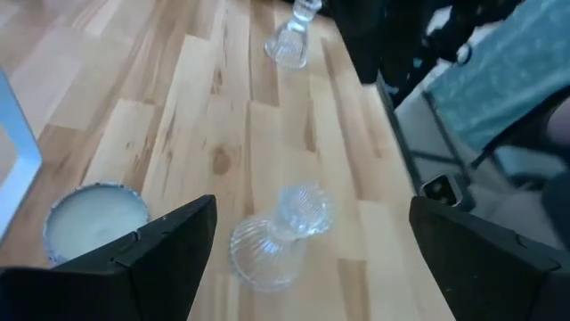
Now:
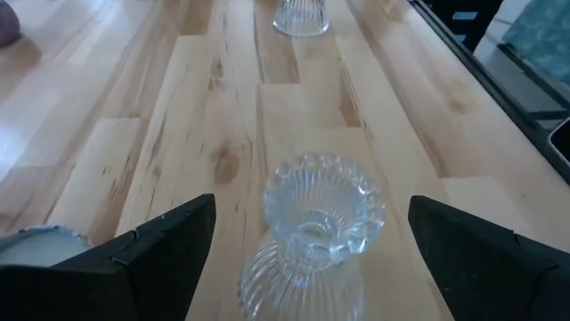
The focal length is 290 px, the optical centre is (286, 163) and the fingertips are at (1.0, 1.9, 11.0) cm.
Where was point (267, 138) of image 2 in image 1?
[252, 146]
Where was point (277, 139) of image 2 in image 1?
[259, 149]
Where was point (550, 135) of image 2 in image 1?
[421, 188]
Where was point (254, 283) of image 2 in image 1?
[243, 239]
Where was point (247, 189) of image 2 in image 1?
[236, 182]
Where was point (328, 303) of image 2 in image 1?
[285, 263]
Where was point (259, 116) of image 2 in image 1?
[247, 127]
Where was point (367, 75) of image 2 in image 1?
[326, 115]
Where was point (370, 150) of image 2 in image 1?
[319, 171]
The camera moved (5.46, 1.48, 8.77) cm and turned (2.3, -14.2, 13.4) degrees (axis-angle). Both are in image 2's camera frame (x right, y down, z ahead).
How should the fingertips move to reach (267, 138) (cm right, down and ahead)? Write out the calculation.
Same point in image 1: (252, 146)
Lens distortion: small
Corrected for the turn = (252, 146) rotated by (-2.3, 14.2, -13.4) degrees = (322, 158)
Shift in x = 322 - 267 = 55 px
Pixels from centre = 322 - 286 = 36 px
Depth = (focal length * move right - pixels from centre * move ahead) / shift = (290 * 5.46 - 36 * 8.77) / 55 = (1583.4 - 315.72) / 55 = 1267.68 / 55 = 23.0 cm
Right of the camera = (x - centre x) * depth / focal length = (267 - 286) * 23.0 / 290 = -1.5 cm
Down from the camera = (y - centre y) * depth / focal length = (138 - 163) * 23.0 / 290 = -2.0 cm
From the fingertips = (right, down, depth) - fingertips = (-1.5, -2.0, 23.0) - (1.0, 1.9, 11.0) = (-2.5, -3.9, 12.0) cm
Between the fingers? no
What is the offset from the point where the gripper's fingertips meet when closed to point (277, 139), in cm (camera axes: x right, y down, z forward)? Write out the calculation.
Same point in image 1: (259, 149)
Lens distortion: small
Corrected for the turn = (259, 149) rotated by (-2.3, 14.2, -13.4) degrees = (329, 159)
Shift in x = 329 - 277 = 52 px
Pixels from centre = 329 - 286 = 43 px
Depth = (focal length * move right - pixels from centre * move ahead) / shift = (290 * 5.46 - 43 * 8.77) / 52 = (1583.4 - 377.11) / 52 = 1206.29 / 52 = 23.2 cm
Right of the camera = (x - centre x) * depth / focal length = (277 - 286) * 23.2 / 290 = -0.7 cm
Down from the camera = (y - centre y) * depth / focal length = (139 - 163) * 23.2 / 290 = -1.9 cm
From the fingertips = (right, down, depth) - fingertips = (-0.7, -1.9, 23.2) - (1.0, 1.9, 11.0) = (-1.7, -3.8, 12.2) cm
Between the fingers? no
